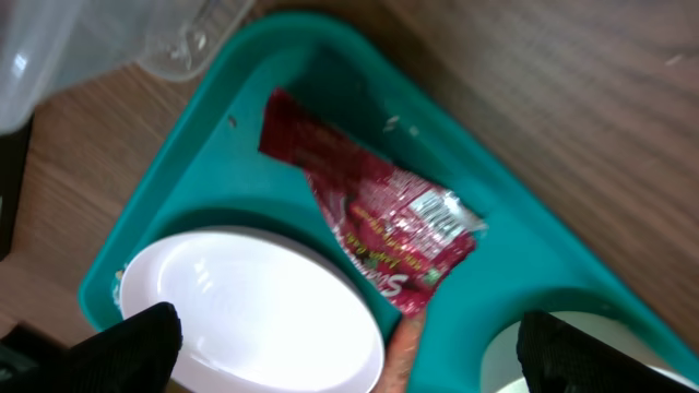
how far in front of the tool tip is the tray at pixel x=212, y=185, along the approach
Answer:
4.8 inches from the fingertips.
Is the tray at pixel x=212, y=185 located at the right of the gripper, in this picture? Reply YES or NO.
Answer:
NO
How far does the hand have to reach forward to get level with the red wrapper at pixel x=401, y=223?
Answer:
Still 3.7 inches.
